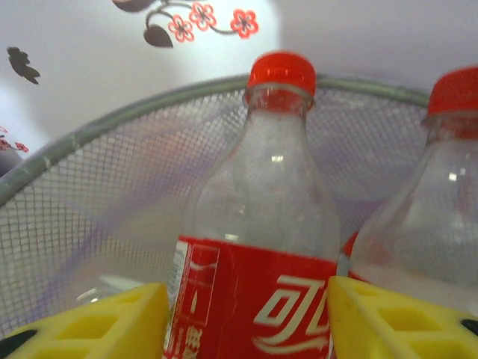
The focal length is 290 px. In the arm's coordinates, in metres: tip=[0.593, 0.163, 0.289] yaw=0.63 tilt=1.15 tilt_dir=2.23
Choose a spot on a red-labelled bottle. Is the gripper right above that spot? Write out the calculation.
Red-labelled bottle: pixel (258, 225)
Spot straight below the gripper: (246, 294)
Gap right in the image ≈ 0.005 m
Gap up in the image ≈ 0.019 m
Image right, in the arm's axes = (cos(yaw), sin(yaw)) = (cos(0.63), sin(0.63)) = (0.808, 0.589)
Image up, in the arm's axes = (-sin(yaw), cos(yaw)) = (-0.589, 0.808)
Move = gap right · image right + gap up · image up = 0.005 · (0.808, 0.589) + 0.019 · (-0.589, 0.808) = (-0.007, 0.018) m
Target = tip + move = (0.593, 0.163) + (-0.007, 0.018) = (0.586, 0.181) m
Length of the move = √((-0.007)² + 0.018²) = 0.019 m
Lined up (within 0.02 m)? 0.019 < 0.02, so yes
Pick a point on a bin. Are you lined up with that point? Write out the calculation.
Bin: pixel (112, 123)
Spot straight below the gripper: (246, 294)
Gap right in the image ≈ -0.064 m
Gap up in the image ≈ 0.082 m
Image right, in the arm's axes = (cos(yaw), sin(yaw)) = (cos(0.63), sin(0.63)) = (0.808, 0.589)
Image up, in the arm's axes = (-sin(yaw), cos(yaw)) = (-0.589, 0.808)
Move = gap right · image right + gap up · image up = -0.064 · (0.808, 0.589) + 0.082 · (-0.589, 0.808) = (-0.100, 0.029) m
Target = tip + move = (0.593, 0.163) + (-0.100, 0.029) = (0.493, 0.192) m
Length of the move = √((-0.100)² + 0.029²) = 0.104 m
Lined up (within 0.02 m)? 0.104 ≥ 0.02, so no
